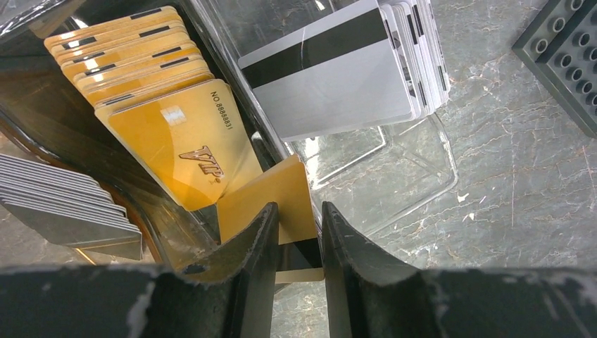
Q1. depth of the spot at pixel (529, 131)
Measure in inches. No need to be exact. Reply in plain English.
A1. About 10 inches from the camera.

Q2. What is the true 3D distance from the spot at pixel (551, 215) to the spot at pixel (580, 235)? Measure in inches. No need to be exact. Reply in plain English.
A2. It's about 2 inches.

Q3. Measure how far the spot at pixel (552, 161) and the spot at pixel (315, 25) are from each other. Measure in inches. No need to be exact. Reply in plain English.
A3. ~10 inches

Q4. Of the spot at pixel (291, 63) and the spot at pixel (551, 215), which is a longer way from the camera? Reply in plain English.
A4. The spot at pixel (551, 215) is the farther one.

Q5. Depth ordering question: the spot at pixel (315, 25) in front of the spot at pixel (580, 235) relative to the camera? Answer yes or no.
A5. Yes.

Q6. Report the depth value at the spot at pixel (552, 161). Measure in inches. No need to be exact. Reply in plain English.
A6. Somewhere near 11 inches.

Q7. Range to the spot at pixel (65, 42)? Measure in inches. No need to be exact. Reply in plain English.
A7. Around 5 inches.

